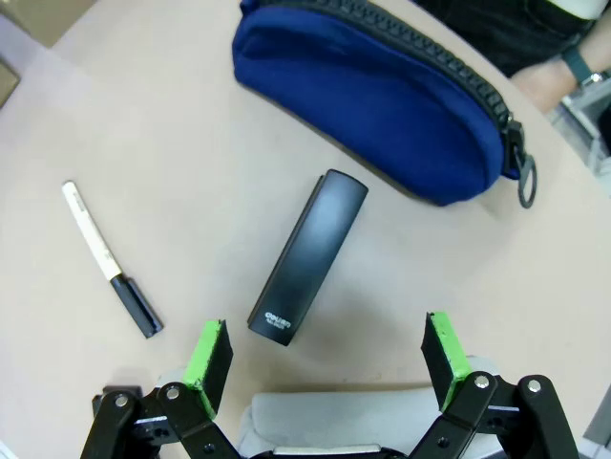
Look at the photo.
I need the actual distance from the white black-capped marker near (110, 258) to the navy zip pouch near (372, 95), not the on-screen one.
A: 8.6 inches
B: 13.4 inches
A: 8.6 inches
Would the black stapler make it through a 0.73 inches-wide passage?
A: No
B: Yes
A: No
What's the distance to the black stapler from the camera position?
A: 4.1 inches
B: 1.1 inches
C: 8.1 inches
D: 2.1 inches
C: 8.1 inches
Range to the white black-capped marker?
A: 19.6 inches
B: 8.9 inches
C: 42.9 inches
B: 8.9 inches
